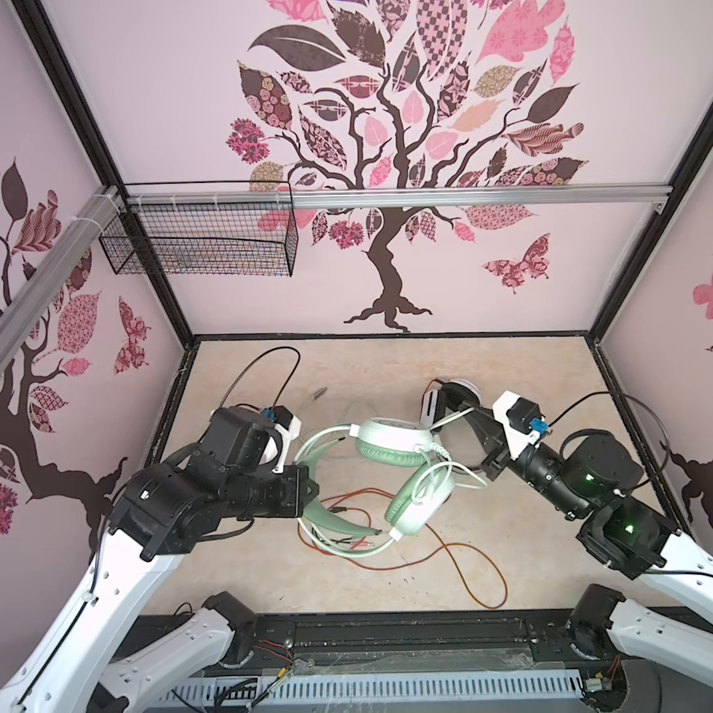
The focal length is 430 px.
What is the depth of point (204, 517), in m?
0.42
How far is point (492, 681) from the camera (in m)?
0.72
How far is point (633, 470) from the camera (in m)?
0.47
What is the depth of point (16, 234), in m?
0.68
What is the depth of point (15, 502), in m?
0.68
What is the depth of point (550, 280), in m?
1.16
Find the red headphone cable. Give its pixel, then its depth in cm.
(445, 549), 86.2 cm
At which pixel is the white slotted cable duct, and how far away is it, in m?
(371, 687), 0.718 m
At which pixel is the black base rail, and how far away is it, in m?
(283, 641), 0.752 m
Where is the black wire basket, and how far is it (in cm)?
(205, 229), 96.2 cm
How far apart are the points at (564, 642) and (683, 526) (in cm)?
41.7
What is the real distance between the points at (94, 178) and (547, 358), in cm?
114.3
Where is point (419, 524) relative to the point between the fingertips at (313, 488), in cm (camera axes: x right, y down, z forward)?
14.7, 1.1, -13.0
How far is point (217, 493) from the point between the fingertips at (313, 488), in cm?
22.0
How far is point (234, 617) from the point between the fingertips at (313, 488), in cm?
22.7
